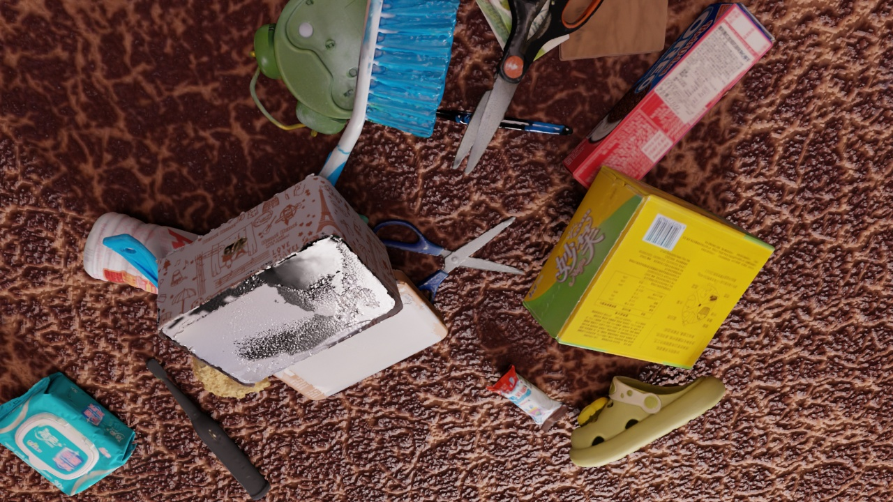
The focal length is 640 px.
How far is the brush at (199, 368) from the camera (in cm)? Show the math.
Opposite edges: (103, 239), (247, 394)
Real span across the view ≈ 20.8 cm
Apparent span = √((247 − 103)² + (394 − 239)²) = 212 px
Distance = focal length × real span ÷ apparent span = 640 × 20.8 ÷ 212 = 62.8 cm
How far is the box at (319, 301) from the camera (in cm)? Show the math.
Opposite edges: (167, 338), (368, 225)
Real span across the view ≈ 22.0 cm
Apparent span = √((368 − 167)² + (338 − 225)²) = 231 px
Distance = focal length × real span ÷ apparent span = 640 × 22.0 ÷ 231 = 61.0 cm
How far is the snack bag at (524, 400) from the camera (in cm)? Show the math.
Opposite edges: (500, 378), (556, 421)
Real span across the view ≈ 8.2 cm
Apparent span = √((556 − 500)² + (421 − 378)²) = 71 px
Distance = focal length × real span ÷ apparent span = 640 × 8.2 ÷ 71 = 73.9 cm
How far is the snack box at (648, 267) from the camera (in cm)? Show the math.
Opposite edges: (561, 234), (720, 326)
Real span across the view ≈ 18.0 cm
Apparent span = √((720 − 561)² + (326 − 234)²) = 184 px
Distance = focal length × real span ÷ apparent span = 640 × 18.0 ÷ 184 = 62.6 cm
